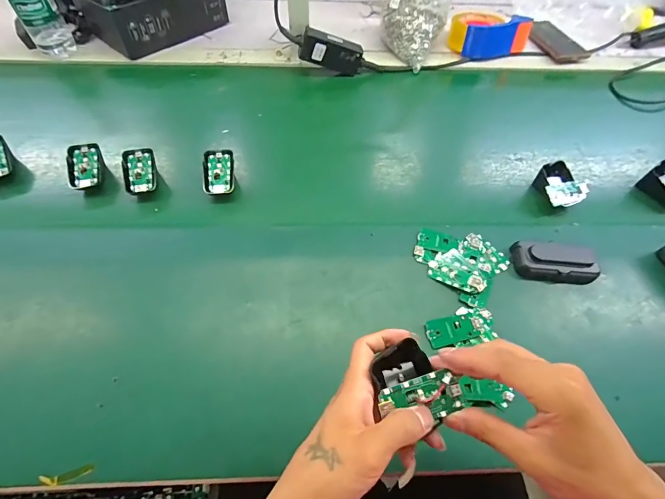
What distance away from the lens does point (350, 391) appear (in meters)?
0.269

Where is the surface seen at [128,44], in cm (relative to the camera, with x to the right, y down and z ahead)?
(-38.8, -39.0, 70.2)

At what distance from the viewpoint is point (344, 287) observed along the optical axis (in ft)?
1.570

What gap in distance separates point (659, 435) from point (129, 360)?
1.937 feet

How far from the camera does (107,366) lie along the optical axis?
41.3 cm

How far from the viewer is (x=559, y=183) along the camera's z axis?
559mm

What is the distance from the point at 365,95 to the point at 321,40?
0.180 meters

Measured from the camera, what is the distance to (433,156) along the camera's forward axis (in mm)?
917

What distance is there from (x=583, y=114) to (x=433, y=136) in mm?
312

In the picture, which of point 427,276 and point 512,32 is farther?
point 512,32

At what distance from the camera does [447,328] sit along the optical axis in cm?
44.5

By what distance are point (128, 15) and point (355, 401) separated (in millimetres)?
779

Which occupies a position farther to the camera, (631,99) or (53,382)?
(631,99)

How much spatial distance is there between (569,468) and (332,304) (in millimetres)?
281

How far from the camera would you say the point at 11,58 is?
0.742m

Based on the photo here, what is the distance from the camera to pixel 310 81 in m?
0.763

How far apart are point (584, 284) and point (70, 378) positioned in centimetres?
62.5

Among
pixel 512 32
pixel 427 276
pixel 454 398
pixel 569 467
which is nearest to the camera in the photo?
pixel 569 467

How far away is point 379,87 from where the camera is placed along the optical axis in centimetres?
81.8

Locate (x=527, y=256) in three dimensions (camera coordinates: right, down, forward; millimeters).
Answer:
(255, 9, 486)

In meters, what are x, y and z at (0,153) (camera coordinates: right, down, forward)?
(-0.495, -0.143, 0.551)

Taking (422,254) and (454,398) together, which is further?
(422,254)

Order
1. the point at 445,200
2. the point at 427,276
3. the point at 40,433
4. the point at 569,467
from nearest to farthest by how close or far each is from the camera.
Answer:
the point at 569,467, the point at 40,433, the point at 427,276, the point at 445,200
